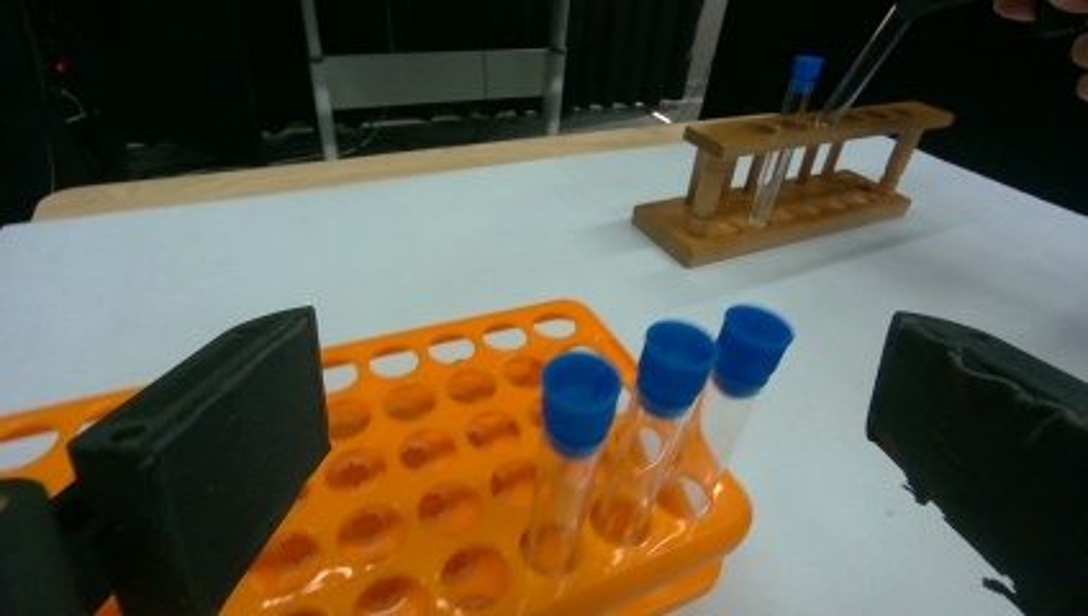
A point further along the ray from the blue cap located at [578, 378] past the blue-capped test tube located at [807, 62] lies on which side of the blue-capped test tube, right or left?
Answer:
Right
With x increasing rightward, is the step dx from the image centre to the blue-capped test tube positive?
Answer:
Yes
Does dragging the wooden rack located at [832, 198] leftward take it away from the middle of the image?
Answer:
No
